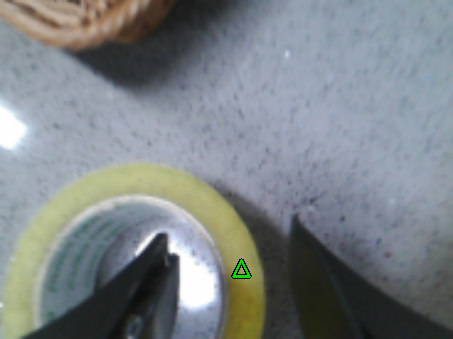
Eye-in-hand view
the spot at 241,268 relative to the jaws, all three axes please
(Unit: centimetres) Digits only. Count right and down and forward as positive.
[+0.4, +2.0, +2.0]
